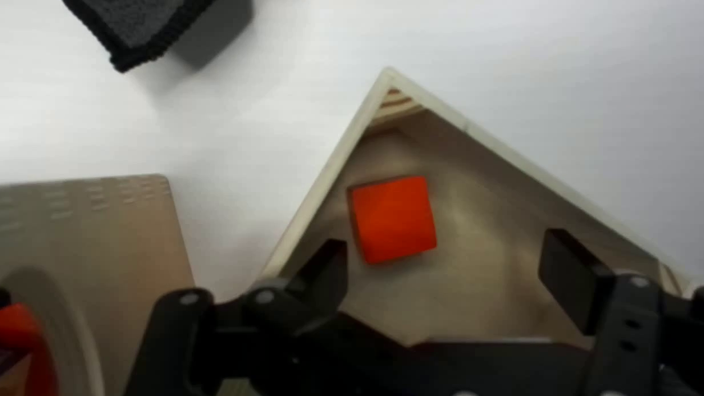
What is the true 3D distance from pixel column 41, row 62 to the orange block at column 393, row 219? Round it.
16cm
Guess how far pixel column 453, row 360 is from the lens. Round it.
9cm
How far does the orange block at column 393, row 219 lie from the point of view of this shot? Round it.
18cm
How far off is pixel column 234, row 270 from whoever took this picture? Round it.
19cm
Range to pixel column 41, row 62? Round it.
17cm
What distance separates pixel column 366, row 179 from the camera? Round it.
19cm
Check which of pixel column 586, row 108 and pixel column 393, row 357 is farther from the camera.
Pixel column 586, row 108
